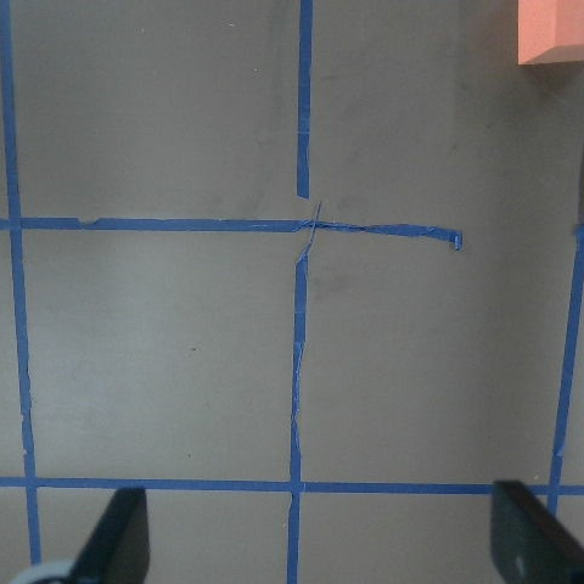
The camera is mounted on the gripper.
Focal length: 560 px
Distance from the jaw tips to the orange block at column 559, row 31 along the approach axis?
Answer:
0.255 metres
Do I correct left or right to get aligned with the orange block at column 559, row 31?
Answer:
right
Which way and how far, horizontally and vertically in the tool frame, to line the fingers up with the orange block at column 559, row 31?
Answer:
right: 0.188 metres and up: 0.220 metres
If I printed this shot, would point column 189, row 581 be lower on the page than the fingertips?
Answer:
yes
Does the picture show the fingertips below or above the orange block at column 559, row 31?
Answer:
below
